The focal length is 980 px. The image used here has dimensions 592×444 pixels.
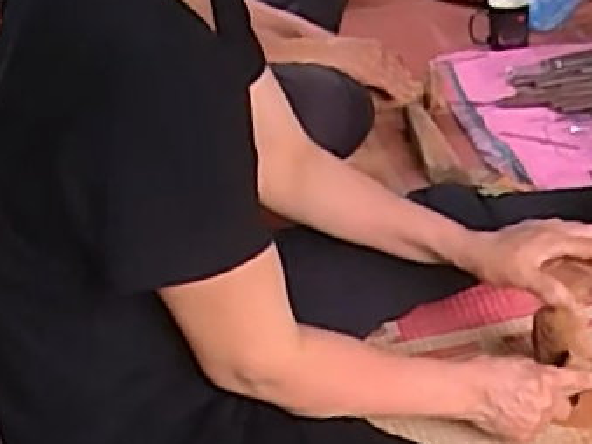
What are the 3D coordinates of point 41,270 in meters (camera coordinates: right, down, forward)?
(-0.201, 0.037, 0.787)

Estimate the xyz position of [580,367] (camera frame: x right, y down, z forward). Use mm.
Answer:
(274, 140, 939)

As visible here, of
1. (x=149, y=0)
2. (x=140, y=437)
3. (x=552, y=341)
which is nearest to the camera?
(x=149, y=0)

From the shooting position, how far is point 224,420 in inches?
32.38

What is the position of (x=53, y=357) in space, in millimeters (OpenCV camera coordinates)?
(-196, 109, 808)

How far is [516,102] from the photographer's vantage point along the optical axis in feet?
5.571

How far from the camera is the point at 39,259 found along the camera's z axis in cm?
78.0

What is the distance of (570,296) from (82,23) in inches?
19.91

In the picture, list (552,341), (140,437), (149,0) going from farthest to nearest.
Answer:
(552,341) → (140,437) → (149,0)

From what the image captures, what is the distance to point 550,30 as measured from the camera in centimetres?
195.2

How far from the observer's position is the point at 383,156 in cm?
160.6

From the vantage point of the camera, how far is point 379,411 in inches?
34.21

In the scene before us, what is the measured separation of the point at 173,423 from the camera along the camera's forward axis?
811mm

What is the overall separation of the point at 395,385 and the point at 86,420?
263mm

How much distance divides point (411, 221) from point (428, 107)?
0.730 meters

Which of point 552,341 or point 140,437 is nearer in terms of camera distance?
point 140,437

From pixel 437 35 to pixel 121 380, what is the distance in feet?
4.635

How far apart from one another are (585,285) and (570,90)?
2.841 feet

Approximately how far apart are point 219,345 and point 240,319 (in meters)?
0.036

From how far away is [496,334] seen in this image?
3.724ft

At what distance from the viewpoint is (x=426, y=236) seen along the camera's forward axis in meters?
0.955
